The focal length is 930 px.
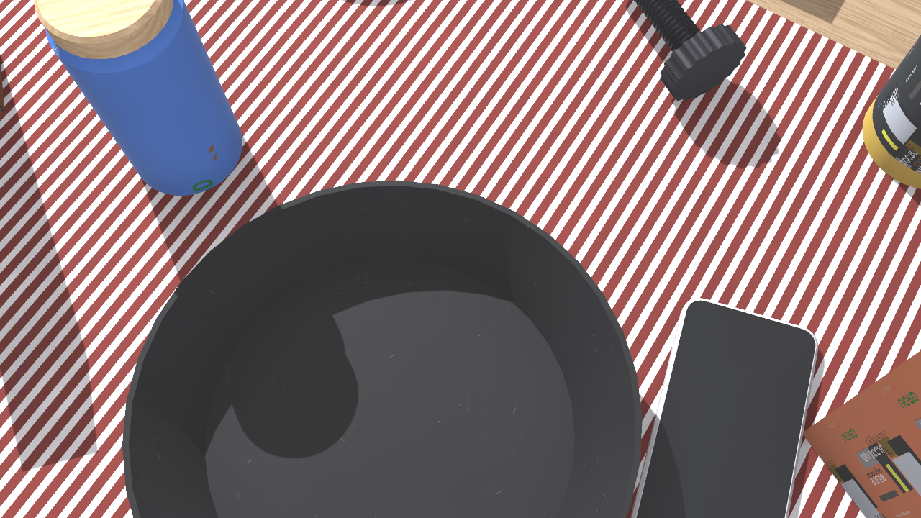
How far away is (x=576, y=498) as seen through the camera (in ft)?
1.456

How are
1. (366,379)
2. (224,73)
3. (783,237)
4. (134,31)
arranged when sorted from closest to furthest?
(134,31) → (366,379) → (783,237) → (224,73)

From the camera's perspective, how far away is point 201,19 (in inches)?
22.65

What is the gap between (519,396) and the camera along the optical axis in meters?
0.473

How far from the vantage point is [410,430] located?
467mm

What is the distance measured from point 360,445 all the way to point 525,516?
3.50 inches

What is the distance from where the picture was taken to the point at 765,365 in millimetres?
474

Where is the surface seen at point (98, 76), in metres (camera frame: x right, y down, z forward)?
(-0.161, -0.081, 0.414)

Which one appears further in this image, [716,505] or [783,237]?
[783,237]

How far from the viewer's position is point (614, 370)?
44.4 cm

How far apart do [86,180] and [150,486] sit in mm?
197

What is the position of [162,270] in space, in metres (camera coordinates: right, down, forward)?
(-0.163, 0.006, 0.508)

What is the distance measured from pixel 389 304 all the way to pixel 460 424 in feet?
0.245

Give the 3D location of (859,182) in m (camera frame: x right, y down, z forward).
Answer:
(0.226, -0.043, 0.524)

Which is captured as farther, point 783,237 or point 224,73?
point 224,73

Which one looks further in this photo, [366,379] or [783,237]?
[783,237]

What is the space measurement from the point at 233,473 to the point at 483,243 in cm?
17.1

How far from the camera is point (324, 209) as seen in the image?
18.90 inches

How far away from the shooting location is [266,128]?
1.783 feet

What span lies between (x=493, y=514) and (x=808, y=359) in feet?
0.587

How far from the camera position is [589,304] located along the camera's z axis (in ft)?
1.496

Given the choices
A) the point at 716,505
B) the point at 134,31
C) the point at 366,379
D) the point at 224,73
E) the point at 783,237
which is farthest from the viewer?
the point at 224,73

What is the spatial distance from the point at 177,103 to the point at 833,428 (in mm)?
348
